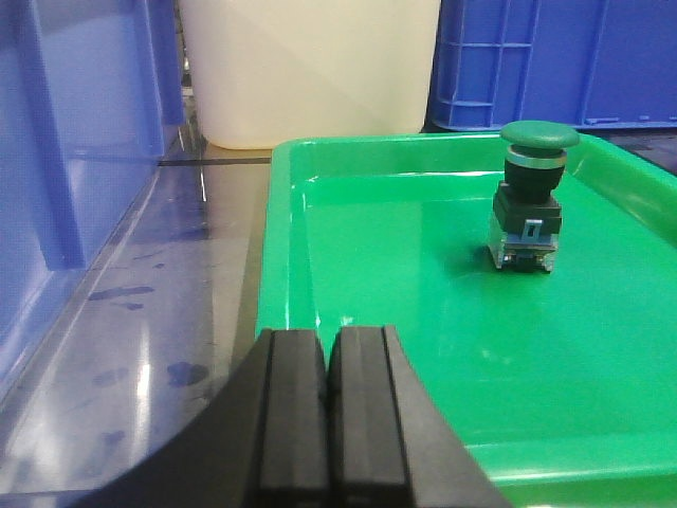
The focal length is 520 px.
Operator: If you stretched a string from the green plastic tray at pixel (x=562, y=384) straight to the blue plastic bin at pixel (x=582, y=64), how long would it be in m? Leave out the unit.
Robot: 0.398
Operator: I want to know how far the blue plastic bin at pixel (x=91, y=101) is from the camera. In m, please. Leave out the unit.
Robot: 0.298
